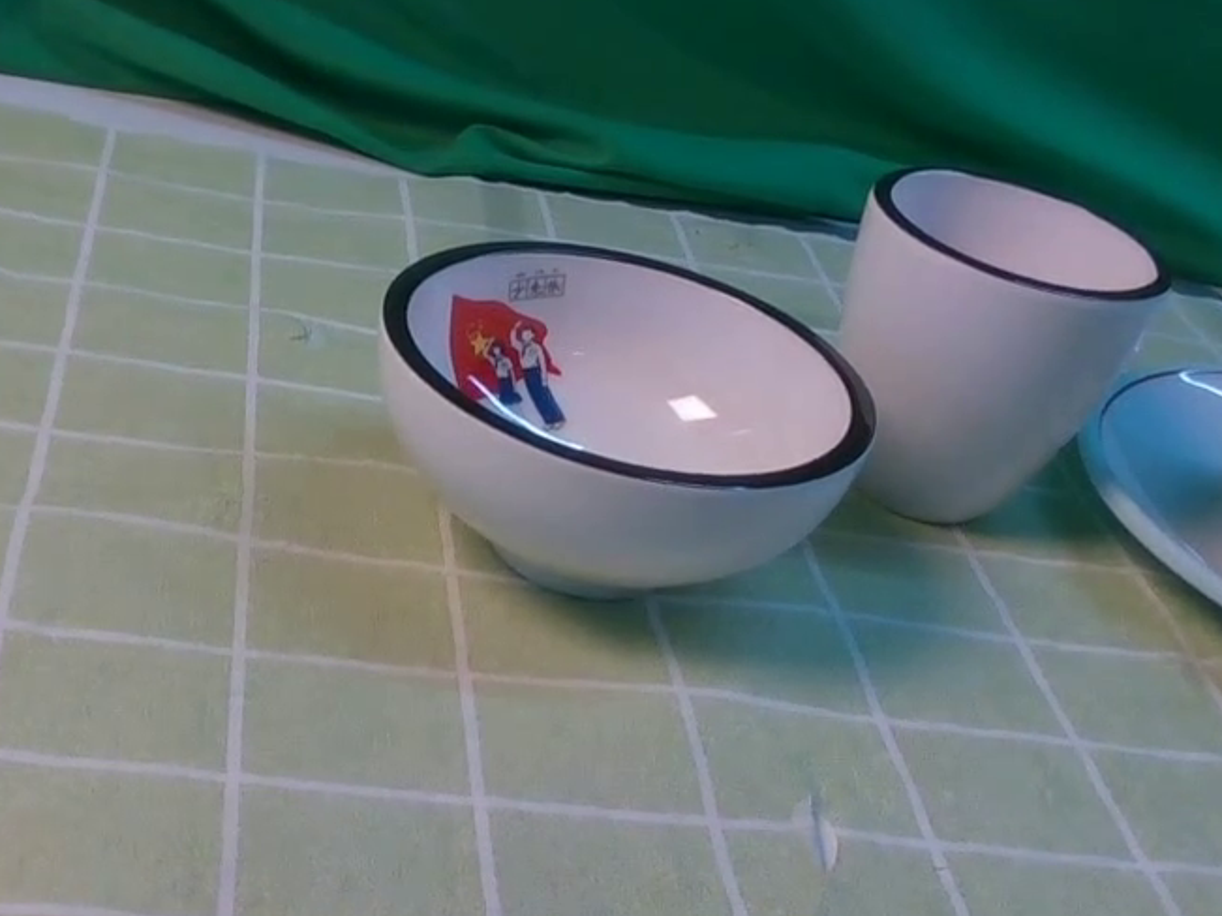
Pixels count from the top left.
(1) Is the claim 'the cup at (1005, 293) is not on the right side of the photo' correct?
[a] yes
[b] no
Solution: b
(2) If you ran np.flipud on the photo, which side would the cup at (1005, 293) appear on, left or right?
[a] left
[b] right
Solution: b
